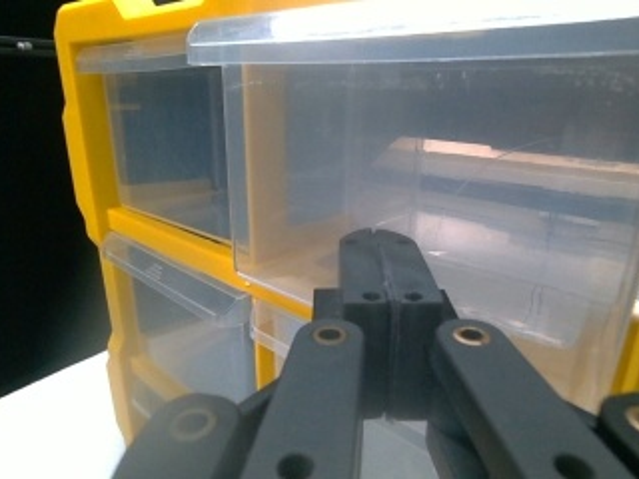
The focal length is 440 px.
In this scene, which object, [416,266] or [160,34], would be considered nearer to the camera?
[416,266]

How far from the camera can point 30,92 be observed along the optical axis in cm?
104.6

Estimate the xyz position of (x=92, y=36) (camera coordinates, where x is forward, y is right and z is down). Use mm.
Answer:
(202, -104, -93)

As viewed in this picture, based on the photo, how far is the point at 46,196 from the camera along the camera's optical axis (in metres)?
1.097

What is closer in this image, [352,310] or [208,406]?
[208,406]

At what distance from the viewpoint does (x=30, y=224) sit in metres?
1.077

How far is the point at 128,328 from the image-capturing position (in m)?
0.268

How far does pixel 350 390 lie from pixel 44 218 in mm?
1247

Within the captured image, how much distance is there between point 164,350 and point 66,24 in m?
0.173

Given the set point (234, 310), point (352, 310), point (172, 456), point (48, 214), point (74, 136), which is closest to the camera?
point (172, 456)

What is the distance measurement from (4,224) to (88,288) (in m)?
0.263

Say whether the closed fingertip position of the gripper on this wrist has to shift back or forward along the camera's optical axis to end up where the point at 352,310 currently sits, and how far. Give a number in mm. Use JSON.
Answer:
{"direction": "back", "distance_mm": 28}

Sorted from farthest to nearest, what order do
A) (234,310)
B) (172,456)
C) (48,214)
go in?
(48,214), (234,310), (172,456)

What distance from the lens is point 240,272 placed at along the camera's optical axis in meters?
0.175

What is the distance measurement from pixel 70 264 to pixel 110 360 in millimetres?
1021

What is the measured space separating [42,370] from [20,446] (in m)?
0.920

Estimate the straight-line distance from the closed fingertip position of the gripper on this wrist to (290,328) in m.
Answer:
0.061

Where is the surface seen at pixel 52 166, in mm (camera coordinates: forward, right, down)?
(1101, -662, -181)

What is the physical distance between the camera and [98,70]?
209 millimetres

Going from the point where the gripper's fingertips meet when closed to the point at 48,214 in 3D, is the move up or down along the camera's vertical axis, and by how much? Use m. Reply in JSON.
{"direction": "up", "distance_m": 0.069}

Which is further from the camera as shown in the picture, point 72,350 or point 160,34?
point 72,350

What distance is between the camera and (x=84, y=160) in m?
0.237

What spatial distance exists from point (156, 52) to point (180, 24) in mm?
19

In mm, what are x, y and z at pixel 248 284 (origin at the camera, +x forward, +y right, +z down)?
(173, -28, 18)

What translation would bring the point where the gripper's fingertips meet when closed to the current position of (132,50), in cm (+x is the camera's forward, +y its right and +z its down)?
(7.8, -9.4, -8.8)

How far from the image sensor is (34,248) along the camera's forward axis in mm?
1087

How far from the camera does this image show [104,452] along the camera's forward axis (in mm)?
354
